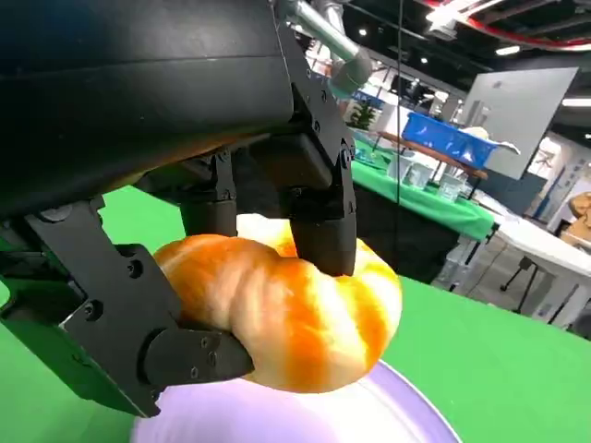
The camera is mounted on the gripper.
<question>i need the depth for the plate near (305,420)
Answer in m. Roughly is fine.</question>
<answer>0.23 metres</answer>
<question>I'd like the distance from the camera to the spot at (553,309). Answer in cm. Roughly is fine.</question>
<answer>110 centimetres</answer>
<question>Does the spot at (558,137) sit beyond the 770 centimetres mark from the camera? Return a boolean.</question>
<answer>False</answer>
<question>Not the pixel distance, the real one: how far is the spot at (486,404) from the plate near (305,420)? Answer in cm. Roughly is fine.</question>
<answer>19 centimetres</answer>
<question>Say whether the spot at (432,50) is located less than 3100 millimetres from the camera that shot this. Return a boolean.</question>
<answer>False</answer>
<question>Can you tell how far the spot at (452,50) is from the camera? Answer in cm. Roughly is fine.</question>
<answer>559 centimetres</answer>
